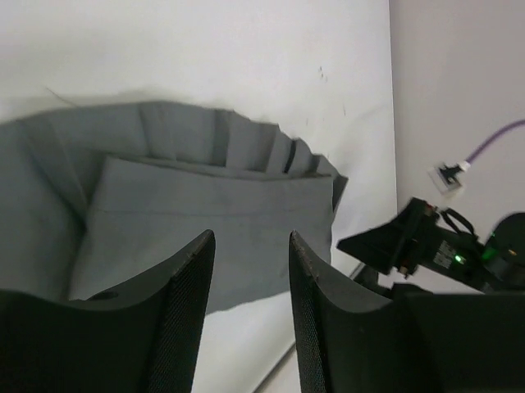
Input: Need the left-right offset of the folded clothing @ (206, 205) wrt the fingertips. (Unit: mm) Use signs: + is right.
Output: -55
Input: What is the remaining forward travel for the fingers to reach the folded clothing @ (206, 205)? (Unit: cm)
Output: 12.9
